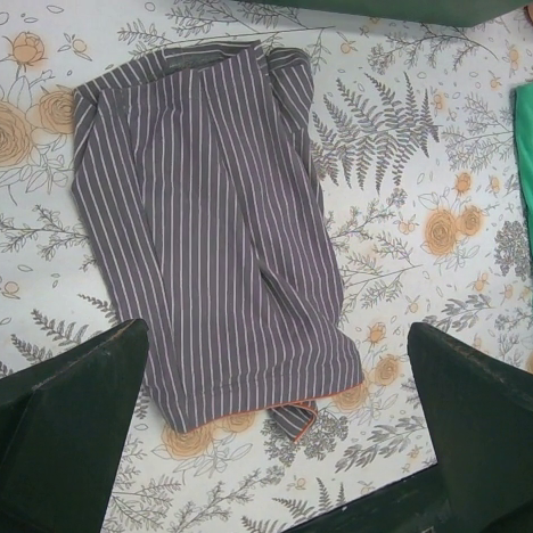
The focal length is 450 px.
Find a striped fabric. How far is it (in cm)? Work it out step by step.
Position in the image: (197, 193)
Endpoints: (177, 48), (239, 411)
Apparent span = √((239 - 177)² + (411 - 48)²) = 368 px
Real span ≈ 25.7 cm
Distance from the camera = focal length · real span / apparent span = 450 · 25.7 / 368 = 31.4 cm
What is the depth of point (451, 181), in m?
0.43
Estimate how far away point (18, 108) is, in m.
0.27
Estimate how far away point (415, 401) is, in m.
0.43
